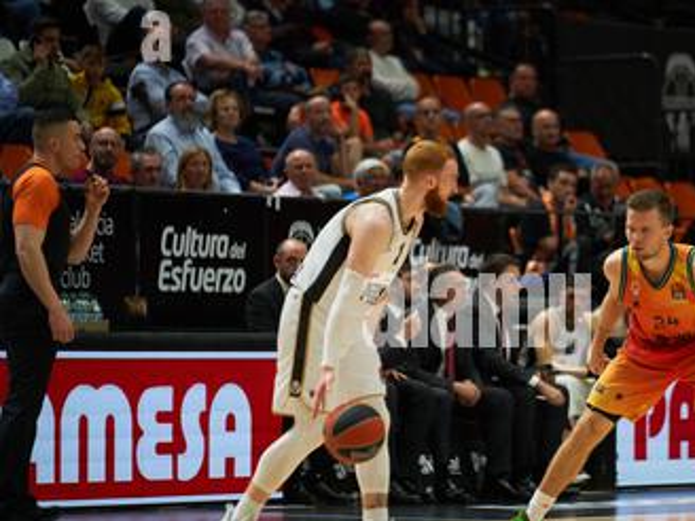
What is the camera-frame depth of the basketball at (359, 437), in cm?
960.9
